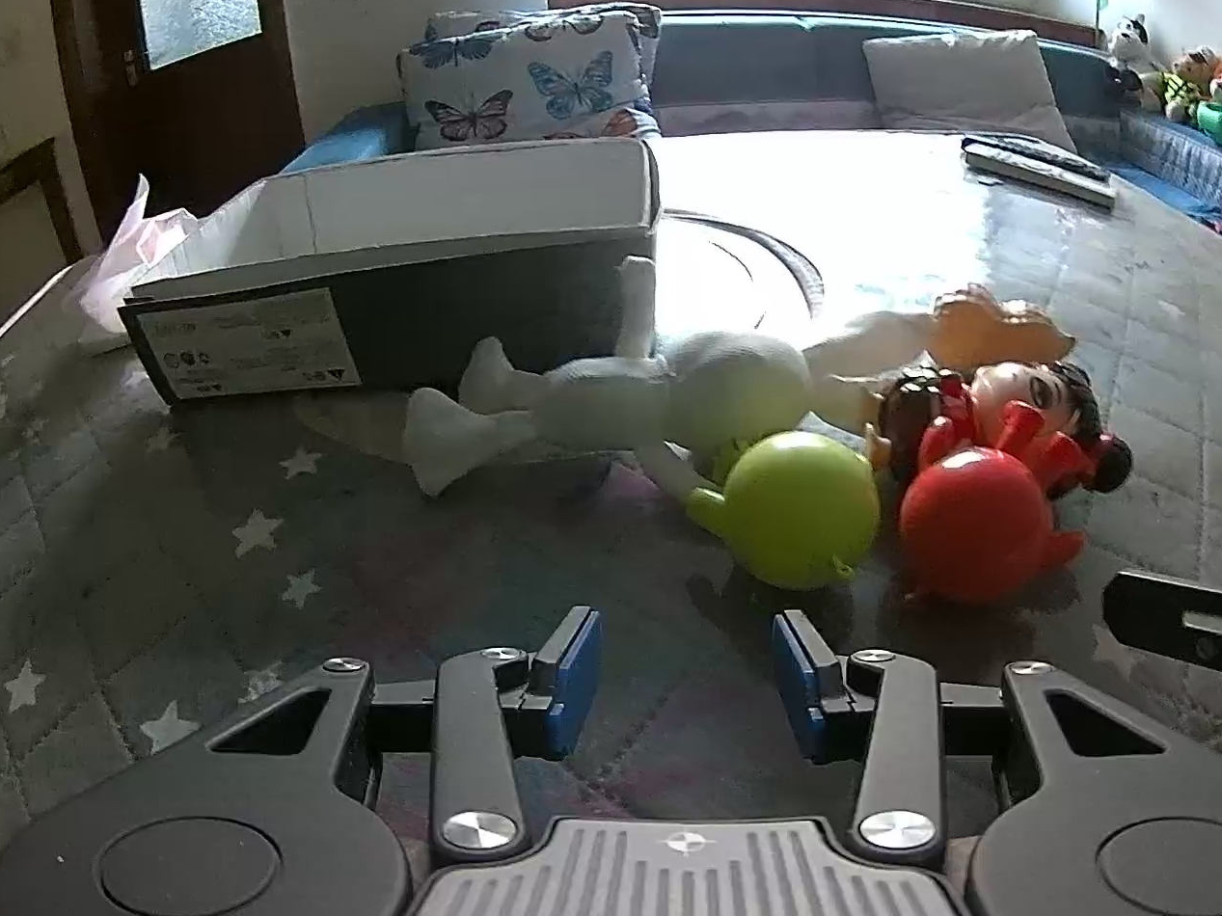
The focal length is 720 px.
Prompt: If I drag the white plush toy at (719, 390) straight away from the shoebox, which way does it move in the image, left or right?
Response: right

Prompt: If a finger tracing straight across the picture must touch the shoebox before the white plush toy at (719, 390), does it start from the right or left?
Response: left

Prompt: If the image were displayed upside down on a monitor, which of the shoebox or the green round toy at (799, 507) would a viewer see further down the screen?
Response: the shoebox

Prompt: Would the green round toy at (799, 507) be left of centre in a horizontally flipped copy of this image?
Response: yes

